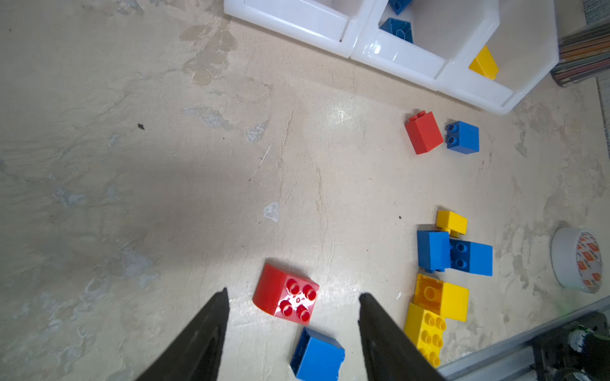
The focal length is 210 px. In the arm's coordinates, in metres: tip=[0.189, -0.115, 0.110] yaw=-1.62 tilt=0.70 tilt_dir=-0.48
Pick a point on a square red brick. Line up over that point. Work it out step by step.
Square red brick: at (274, 286)
Where the gripper would land: (254, 264)
Gap right in the image ≈ 0.015 m
Gap up in the image ≈ -0.015 m
Image right, in the arm's axes = (cos(yaw), sin(yaw)) = (cos(-1.62), sin(-1.62)) = (-0.049, -0.999)
Image up, in the arm's axes = (-sin(yaw), cos(yaw)) = (0.999, -0.049)
Move = gap right · image right + gap up · image up = 0.015 · (-0.049, -0.999) + (-0.015) · (0.999, -0.049) = (-0.016, -0.014) m
Target = tip + move = (0.189, -0.115) + (-0.016, -0.014) = (0.173, -0.129) m
Distance to move = √((-0.016)² + (-0.014)²) = 0.021 m
Lined up already (within 0.02 m)? 0.021 ≥ 0.02, so no
